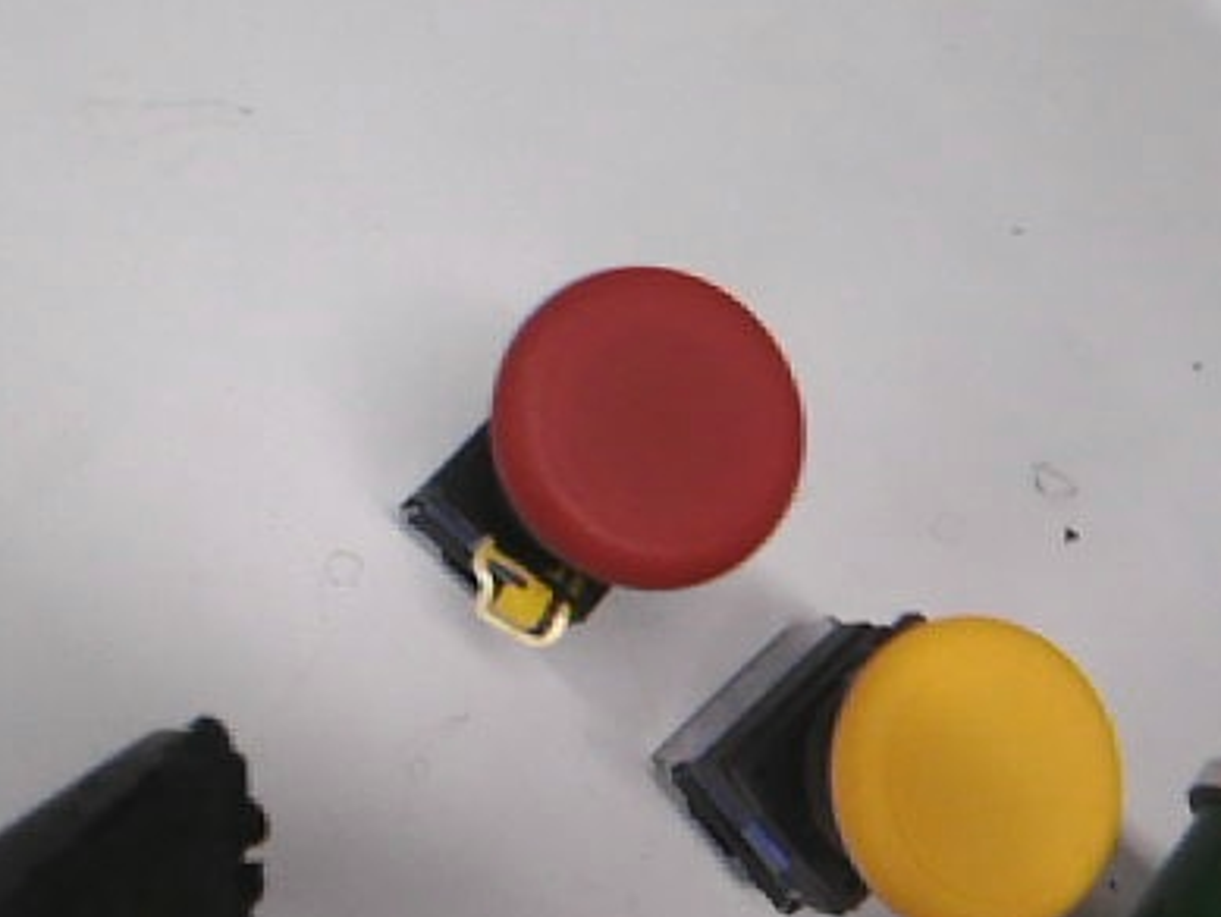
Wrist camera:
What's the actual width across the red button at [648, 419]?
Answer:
Close to 0.037 m.
